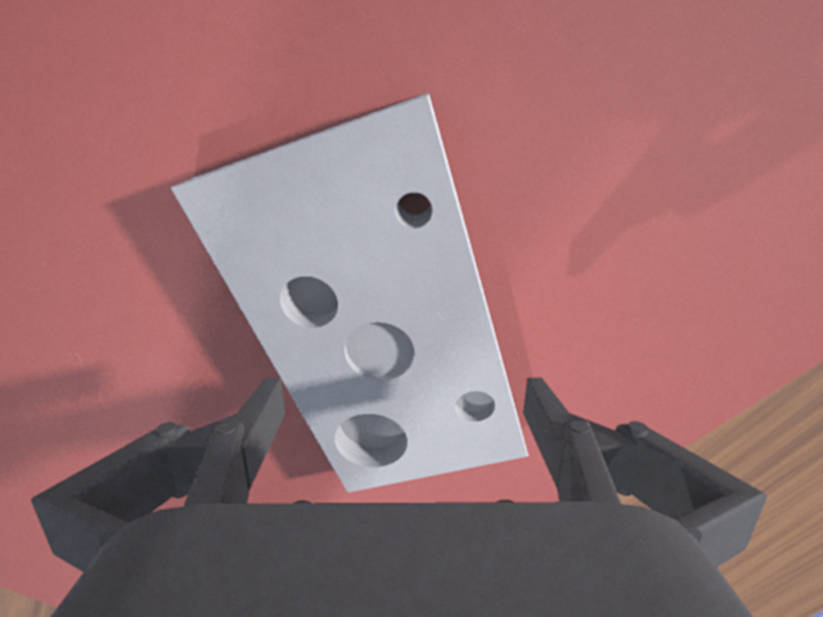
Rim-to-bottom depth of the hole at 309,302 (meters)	0.010
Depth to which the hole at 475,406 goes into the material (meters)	0.006
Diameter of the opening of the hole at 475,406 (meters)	0.016
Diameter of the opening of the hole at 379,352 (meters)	0.027
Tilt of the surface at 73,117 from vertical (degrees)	90
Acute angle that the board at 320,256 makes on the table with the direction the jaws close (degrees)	71
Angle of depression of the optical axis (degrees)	62
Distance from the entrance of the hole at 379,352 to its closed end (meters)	0.003
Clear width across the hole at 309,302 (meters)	0.021
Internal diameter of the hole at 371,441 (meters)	0.032
